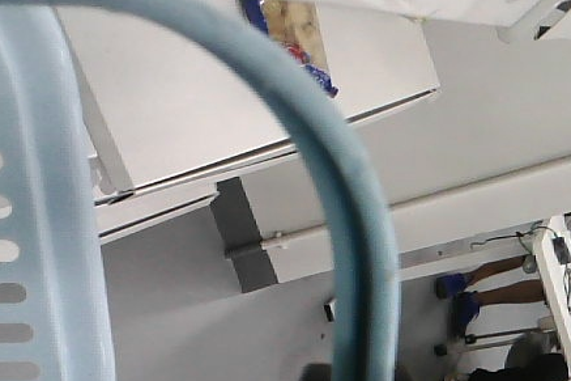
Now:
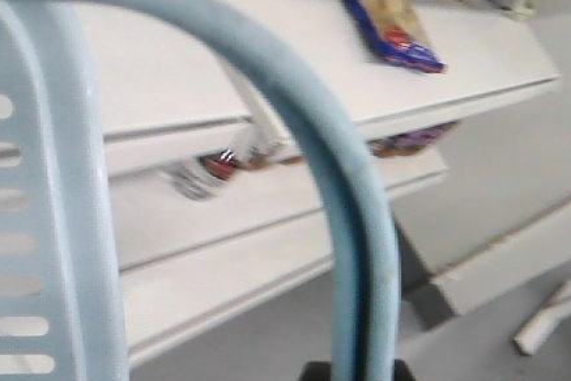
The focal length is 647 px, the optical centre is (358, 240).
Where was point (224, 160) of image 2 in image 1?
hidden
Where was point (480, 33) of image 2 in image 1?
[374, 34]
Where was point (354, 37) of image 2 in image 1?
hidden
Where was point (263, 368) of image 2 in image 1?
hidden
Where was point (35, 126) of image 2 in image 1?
out of view
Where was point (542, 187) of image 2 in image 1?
[392, 183]
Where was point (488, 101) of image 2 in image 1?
[366, 117]
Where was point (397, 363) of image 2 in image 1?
on the gripper
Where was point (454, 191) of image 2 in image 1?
hidden
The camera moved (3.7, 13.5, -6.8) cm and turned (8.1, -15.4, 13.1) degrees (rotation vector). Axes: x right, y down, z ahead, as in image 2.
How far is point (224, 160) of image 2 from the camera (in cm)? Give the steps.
Same point in image 1: hidden, so can't triangulate
Depth ≈ 81.8 cm
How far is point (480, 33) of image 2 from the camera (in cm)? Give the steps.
Same point in image 1: (374, 34)
Lens distortion: small
Without the rotation = (374, 34) rotated by (-8.1, 15.4, -13.1) degrees = (511, 107)
Disparity in y = 107 - 33 = 74 px
Pixels from centre = 107 - 240 = -133 px
Depth = (focal length * move down - pixels from centre * move ahead) / disparity = (647 * 13.5 - (-133) * (-6.8)) / 74 = (8734.5 - 904.4) / 74 = 7830.1 / 74 = 105.8 cm
